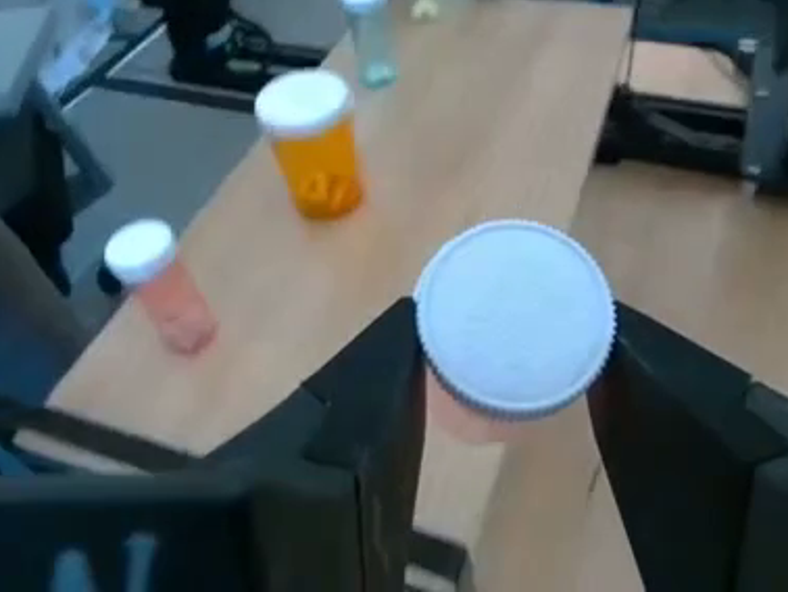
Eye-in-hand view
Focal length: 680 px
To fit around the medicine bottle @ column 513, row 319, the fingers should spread one inch.
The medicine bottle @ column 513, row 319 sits three inches from the camera.
